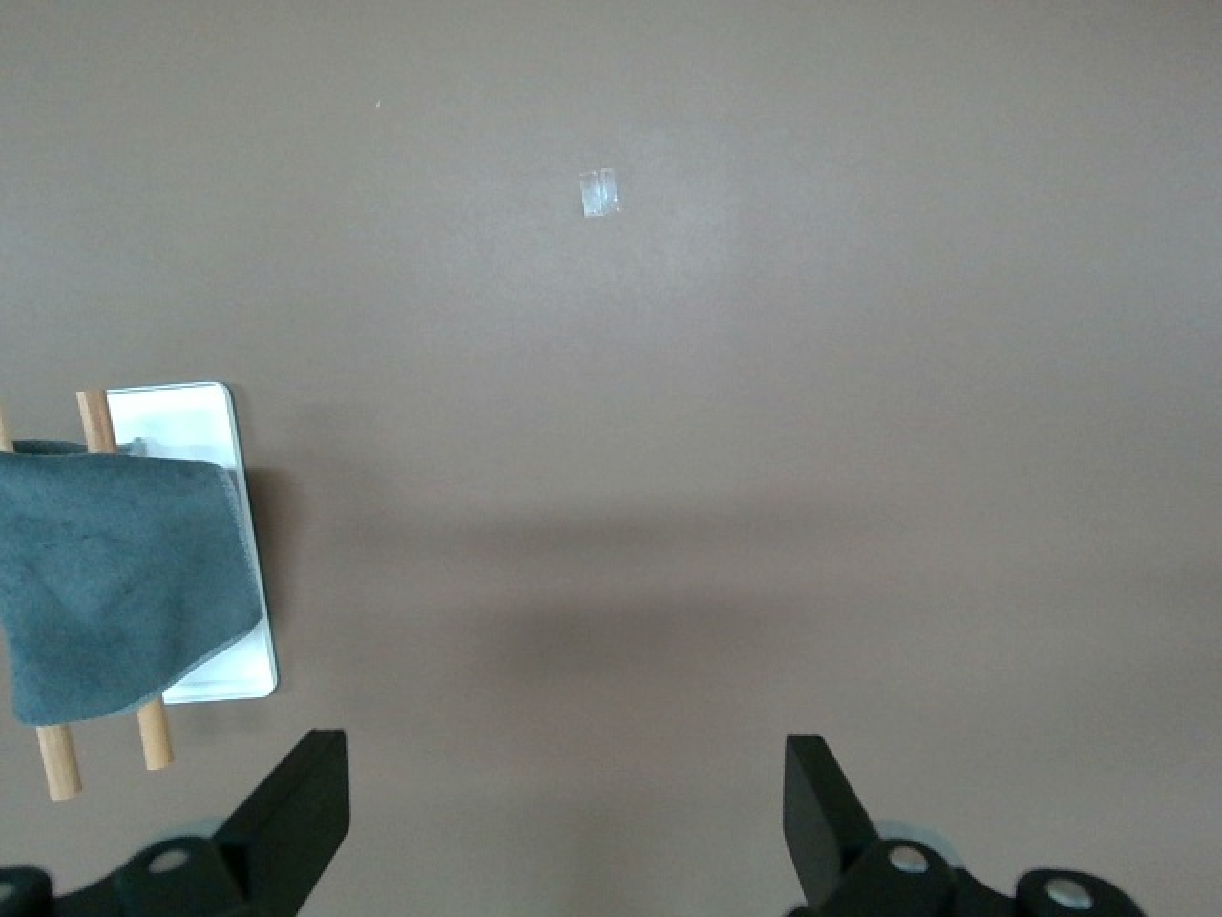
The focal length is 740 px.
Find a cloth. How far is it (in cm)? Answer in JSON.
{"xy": [128, 577], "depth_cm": 44.5}
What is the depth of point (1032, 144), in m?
0.501
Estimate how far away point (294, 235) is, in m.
0.517
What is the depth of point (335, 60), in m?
0.498
